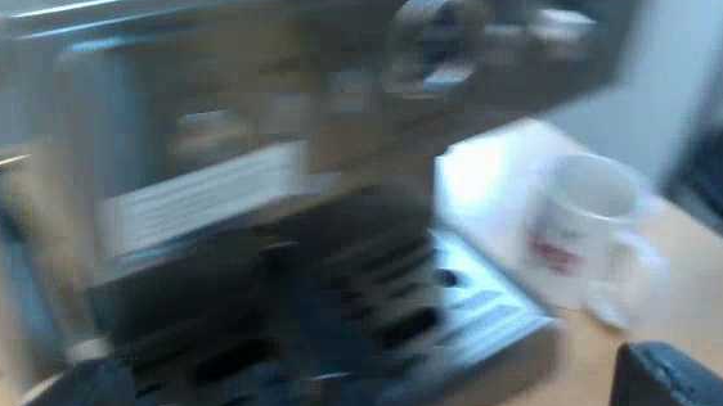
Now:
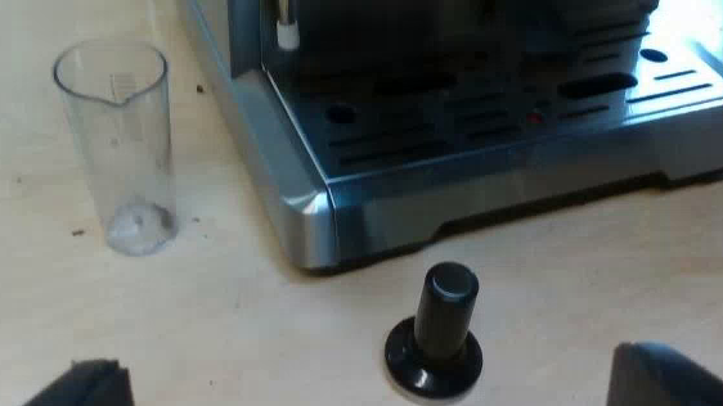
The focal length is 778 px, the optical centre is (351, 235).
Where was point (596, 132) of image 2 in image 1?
[419, 390]
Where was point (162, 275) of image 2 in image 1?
out of view
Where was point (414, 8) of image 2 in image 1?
[223, 283]
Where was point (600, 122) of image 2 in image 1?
[420, 377]
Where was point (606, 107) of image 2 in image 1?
[421, 356]
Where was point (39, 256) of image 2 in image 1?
out of view
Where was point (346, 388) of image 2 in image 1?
out of view
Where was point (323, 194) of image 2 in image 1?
out of view
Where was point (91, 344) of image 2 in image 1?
out of view
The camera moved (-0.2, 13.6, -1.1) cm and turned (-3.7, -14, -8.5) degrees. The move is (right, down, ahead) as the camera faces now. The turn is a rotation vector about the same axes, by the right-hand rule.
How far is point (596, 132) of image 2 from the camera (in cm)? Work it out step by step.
Same point in image 1: (419, 390)
Lens distortion: small
Corrected for the turn = (419, 390) rotated by (3.7, 14, 8.5) degrees = (595, 368)
Parallax in y = 368 - 132 = 236 px
Pixels from centre = 368 - 235 = 133 px
Depth = (focal length · move down - pixels from centre · move ahead) / parallax = (778 · 13.6 - 133 · (-1.1)) / 236 = (10580.8 - (-146.3)) / 236 = 10727.1 / 236 = 45.5 cm
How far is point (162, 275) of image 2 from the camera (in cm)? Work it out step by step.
Same point in image 1: out of view, so can't triangulate
Depth ≈ 42.9 cm
